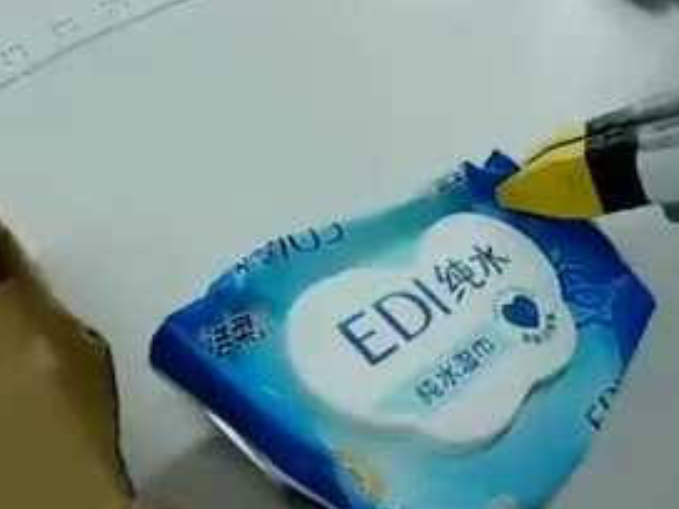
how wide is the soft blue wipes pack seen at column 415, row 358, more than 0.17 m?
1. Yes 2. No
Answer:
2
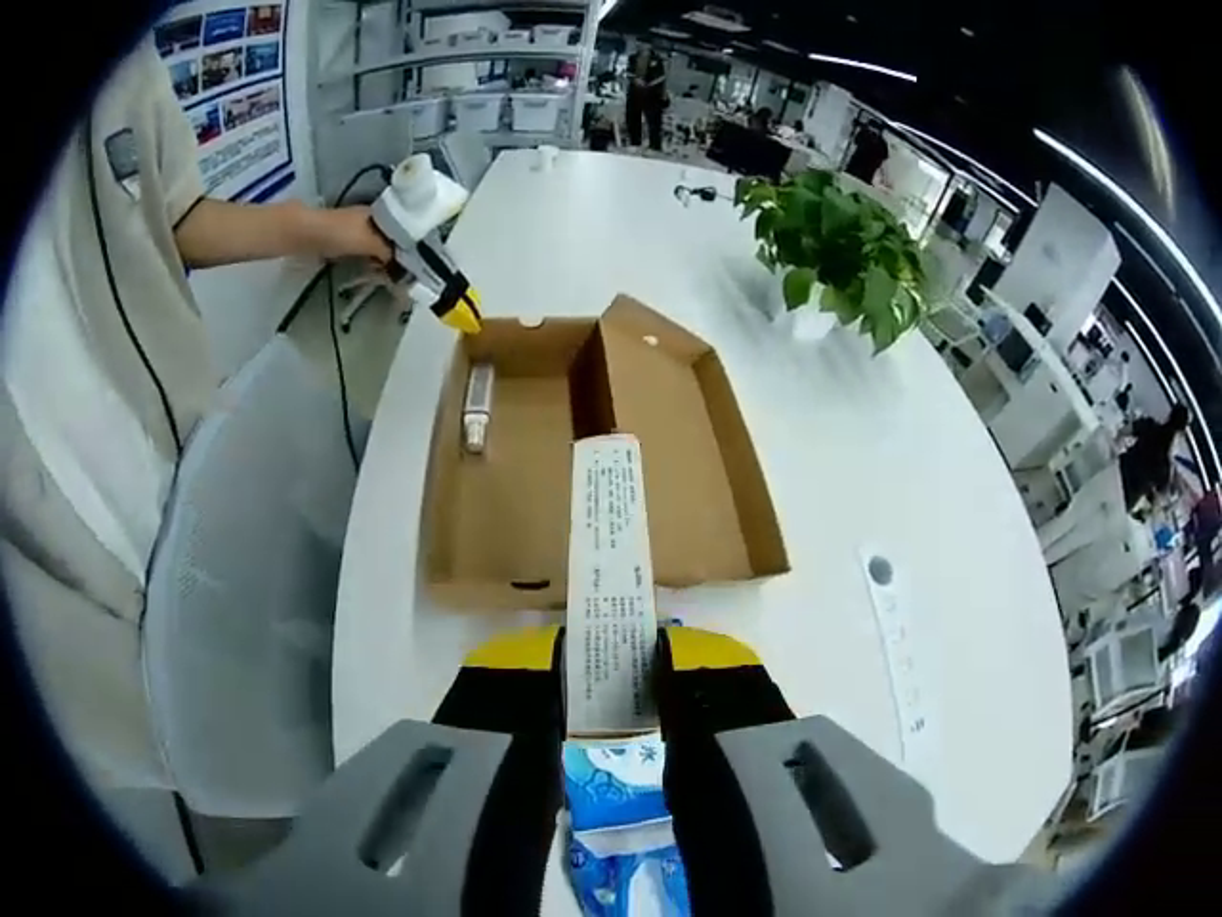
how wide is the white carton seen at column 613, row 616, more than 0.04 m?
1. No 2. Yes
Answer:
1
